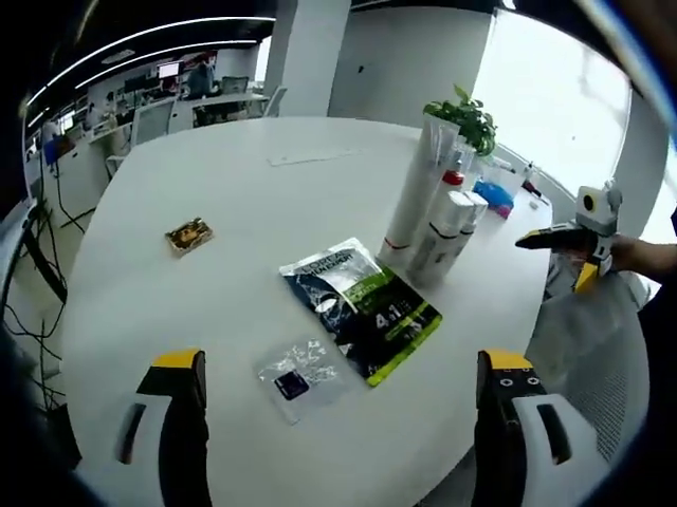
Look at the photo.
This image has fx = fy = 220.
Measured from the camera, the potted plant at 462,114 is 75.8 cm away.
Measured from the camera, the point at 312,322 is 20.7 cm away.
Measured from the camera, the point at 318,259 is 26.8 cm away.
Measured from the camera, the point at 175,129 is 137.1 cm away.
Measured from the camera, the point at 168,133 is 116.9 cm away.
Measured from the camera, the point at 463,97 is 77.6 cm away.
